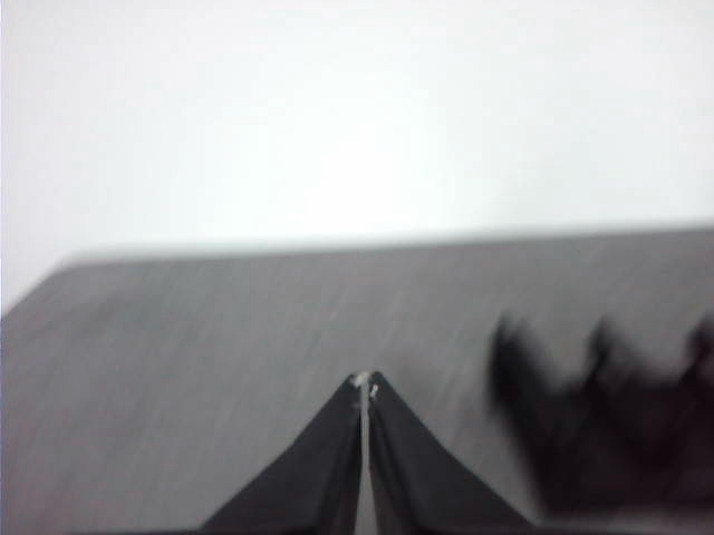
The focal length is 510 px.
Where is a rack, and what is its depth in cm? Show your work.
Pixel: (607, 429)
Edge pixels: (600, 324), (601, 511)
Apparent size = sqrt((601 - 600)^2 + (511 - 324)^2) = 187 px
Physical size ≈ 12.9 cm
Depth = focal length * physical size / apparent size = 510 * 12.9 / 187 = 35.2 cm
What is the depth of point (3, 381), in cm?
45.2
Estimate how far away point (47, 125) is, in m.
0.646
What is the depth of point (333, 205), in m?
0.726
